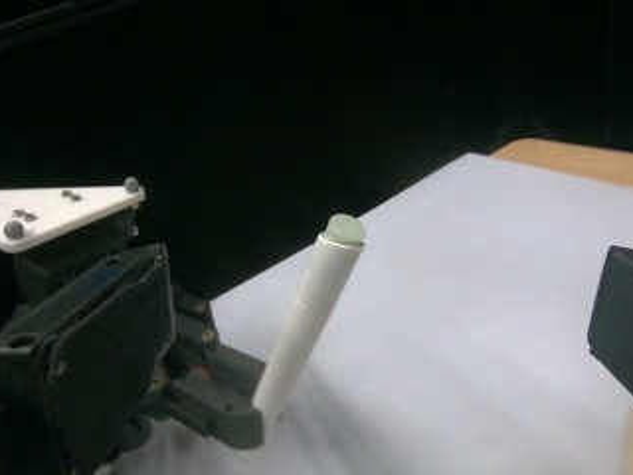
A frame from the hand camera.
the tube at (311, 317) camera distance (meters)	0.14
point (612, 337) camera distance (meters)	0.08
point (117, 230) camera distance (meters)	0.21
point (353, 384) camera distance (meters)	0.31
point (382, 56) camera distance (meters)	1.10
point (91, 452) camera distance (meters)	0.06
